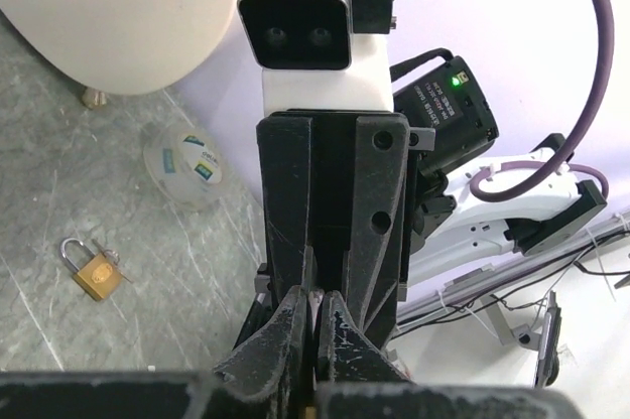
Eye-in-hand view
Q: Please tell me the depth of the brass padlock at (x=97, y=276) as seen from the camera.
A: The depth is 38.1 cm.
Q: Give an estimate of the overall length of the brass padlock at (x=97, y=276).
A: My estimate is 6.1 cm.
